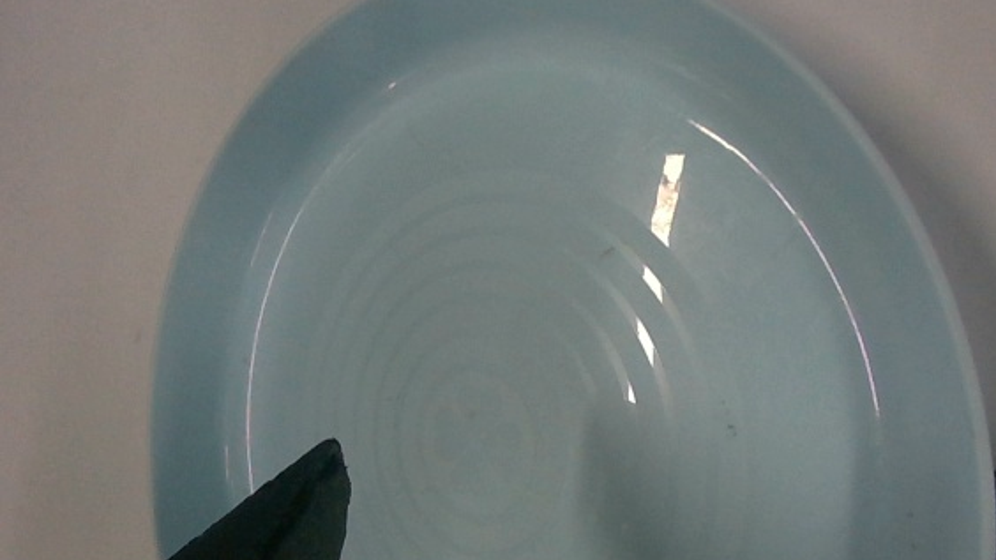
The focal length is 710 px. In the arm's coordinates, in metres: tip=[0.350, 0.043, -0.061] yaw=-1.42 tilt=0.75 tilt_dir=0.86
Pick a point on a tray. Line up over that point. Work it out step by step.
Tray: at (583, 385)
Spot straight below the gripper: (679, 459)
Error right in the image ≈ -0.018 m
Error up in the image ≈ 0.010 m
Image right, in the arm's axes = (cos(yaw), sin(yaw)) = (cos(-1.42), sin(-1.42)) = (0.150, -0.989)
Image up, in the arm's axes = (-sin(yaw), cos(yaw)) = (0.989, 0.150)
Move = error right × image right + error up × image up = -0.018 × (0.150, -0.989) + 0.010 × (0.989, 0.150) = (0.007, 0.019) m
Goal = tip + move = (0.350, 0.043) + (0.007, 0.019) = (0.357, 0.062) m
Distance to move = √(0.007² + 0.019²) = 0.02025 m
Lined up before moving (within 0.02 m)? 0.02025 ≥ 0.02, so no
